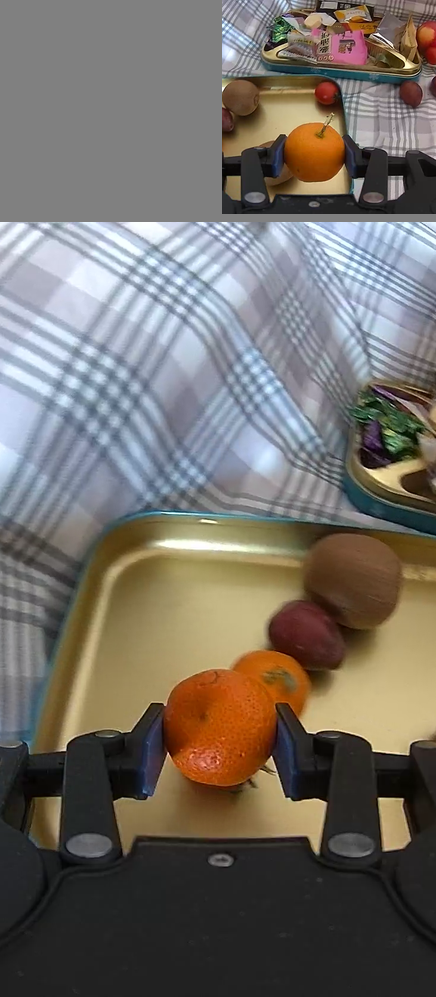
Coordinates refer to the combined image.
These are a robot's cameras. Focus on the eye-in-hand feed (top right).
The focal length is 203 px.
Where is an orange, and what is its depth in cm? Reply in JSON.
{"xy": [314, 152], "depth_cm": 10.8}
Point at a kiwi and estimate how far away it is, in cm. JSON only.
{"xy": [240, 97], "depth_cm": 27.5}
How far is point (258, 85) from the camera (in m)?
0.323
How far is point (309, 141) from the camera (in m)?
0.111
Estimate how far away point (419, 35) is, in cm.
36.0
